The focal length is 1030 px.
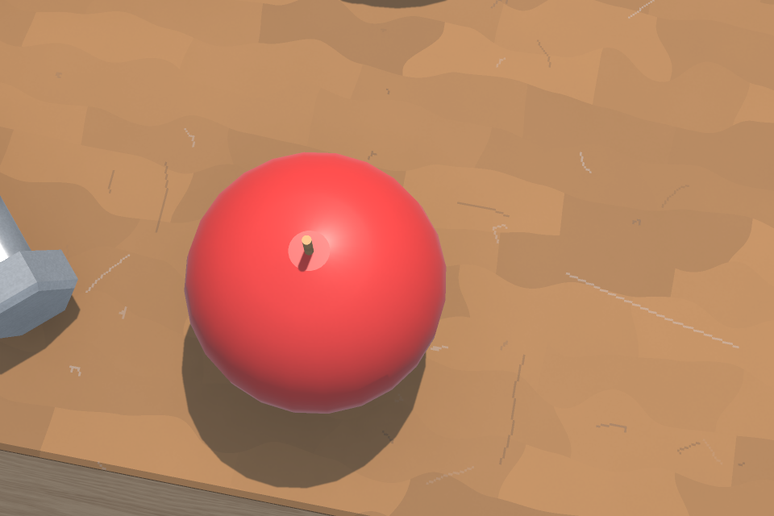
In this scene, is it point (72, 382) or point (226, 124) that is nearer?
point (72, 382)

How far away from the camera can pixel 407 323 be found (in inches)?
11.08

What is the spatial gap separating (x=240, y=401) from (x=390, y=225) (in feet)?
0.294

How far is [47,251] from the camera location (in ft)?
1.061

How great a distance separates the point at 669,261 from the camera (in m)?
0.346

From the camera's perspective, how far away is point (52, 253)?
32.5 centimetres

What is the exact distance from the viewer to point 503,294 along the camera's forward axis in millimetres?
343

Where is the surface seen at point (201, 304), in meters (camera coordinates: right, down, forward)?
(-0.051, 0.013, 0.284)

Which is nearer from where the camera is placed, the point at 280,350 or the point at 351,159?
the point at 280,350

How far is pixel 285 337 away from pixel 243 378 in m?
0.022

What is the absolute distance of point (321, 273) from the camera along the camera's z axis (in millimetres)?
272

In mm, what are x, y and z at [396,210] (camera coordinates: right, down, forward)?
(3, -13, 286)

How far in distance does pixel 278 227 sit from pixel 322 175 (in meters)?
0.021

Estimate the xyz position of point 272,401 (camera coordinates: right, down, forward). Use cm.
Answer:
(-3.2, 4.1, 29.2)

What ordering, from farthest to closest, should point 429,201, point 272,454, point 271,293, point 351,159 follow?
point 429,201 > point 272,454 > point 351,159 > point 271,293

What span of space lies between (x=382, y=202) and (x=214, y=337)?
0.193 ft

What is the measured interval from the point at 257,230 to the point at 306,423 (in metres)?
0.082

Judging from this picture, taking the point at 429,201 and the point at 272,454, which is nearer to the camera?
the point at 272,454

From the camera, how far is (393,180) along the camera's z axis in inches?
11.75

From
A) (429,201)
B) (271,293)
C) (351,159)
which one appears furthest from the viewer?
(429,201)

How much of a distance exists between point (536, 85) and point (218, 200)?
5.08 inches

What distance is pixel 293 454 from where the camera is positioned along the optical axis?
1.079 ft

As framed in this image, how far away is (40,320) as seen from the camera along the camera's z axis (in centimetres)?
33.4
